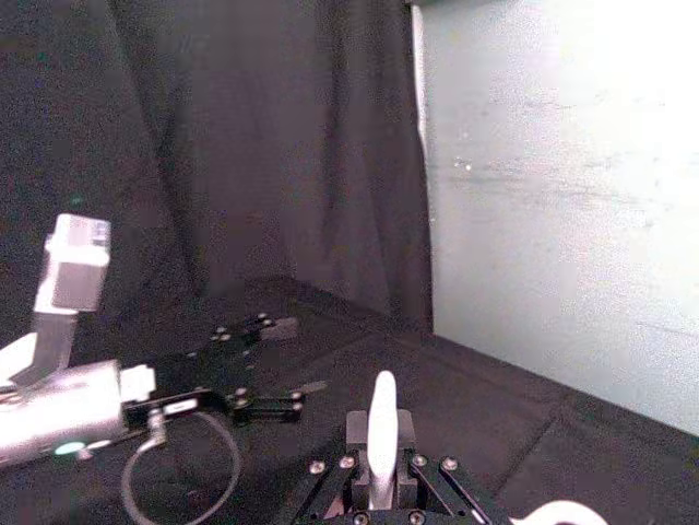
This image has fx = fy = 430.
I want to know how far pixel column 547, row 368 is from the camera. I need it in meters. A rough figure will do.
0.82 meters
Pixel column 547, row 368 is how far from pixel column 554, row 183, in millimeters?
353 millimeters
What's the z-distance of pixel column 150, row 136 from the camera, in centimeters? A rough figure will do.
67 centimeters
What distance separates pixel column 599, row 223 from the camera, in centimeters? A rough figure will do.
67 centimeters
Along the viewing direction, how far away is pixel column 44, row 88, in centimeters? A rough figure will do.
59 centimeters
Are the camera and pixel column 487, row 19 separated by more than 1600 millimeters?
No
